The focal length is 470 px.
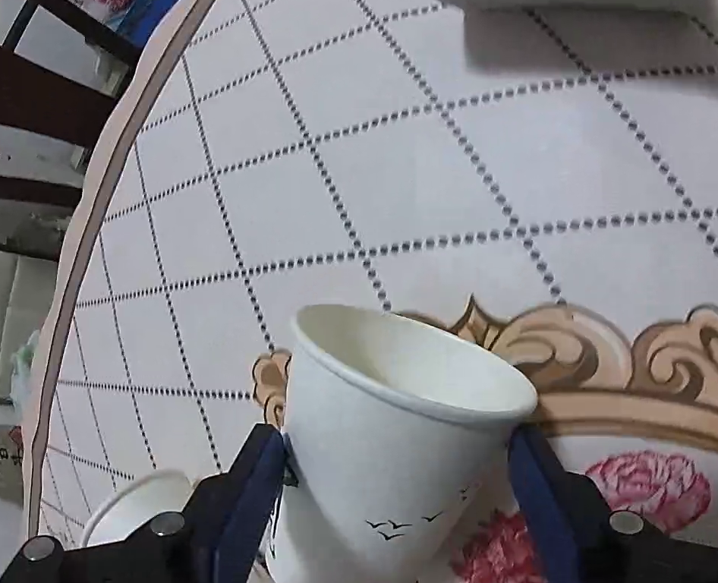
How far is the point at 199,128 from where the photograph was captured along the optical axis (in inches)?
9.83

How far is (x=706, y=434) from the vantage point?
0.113 metres

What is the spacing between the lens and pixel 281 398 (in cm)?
19.5

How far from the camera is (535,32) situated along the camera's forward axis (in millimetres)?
158

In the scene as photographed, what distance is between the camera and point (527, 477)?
3.71 inches

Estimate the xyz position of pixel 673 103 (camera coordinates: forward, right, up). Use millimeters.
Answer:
(129, 111, 69)

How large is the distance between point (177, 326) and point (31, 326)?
94.4 cm

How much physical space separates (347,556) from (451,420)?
0.166ft

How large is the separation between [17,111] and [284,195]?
79.0 centimetres

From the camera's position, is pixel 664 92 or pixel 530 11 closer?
pixel 664 92

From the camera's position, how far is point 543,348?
14.6cm

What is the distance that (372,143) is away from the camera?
18.9 cm

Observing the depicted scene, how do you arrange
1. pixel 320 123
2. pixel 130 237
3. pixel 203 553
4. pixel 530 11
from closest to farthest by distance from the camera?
pixel 203 553 → pixel 530 11 → pixel 320 123 → pixel 130 237

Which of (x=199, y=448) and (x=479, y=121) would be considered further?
(x=199, y=448)

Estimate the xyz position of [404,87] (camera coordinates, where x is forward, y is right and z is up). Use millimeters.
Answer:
(185, 18, 87)

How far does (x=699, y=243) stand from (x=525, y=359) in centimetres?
7.2

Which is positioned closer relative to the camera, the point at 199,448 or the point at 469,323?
the point at 469,323

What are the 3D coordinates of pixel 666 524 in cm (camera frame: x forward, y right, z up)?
(11.4, 10.0, -7.6)

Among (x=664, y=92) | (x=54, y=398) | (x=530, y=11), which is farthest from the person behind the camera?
(x=54, y=398)

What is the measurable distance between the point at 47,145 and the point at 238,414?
1.932 meters

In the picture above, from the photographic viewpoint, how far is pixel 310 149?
8.06 inches

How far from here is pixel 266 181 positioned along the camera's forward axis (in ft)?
0.706

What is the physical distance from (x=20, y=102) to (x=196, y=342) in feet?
2.545
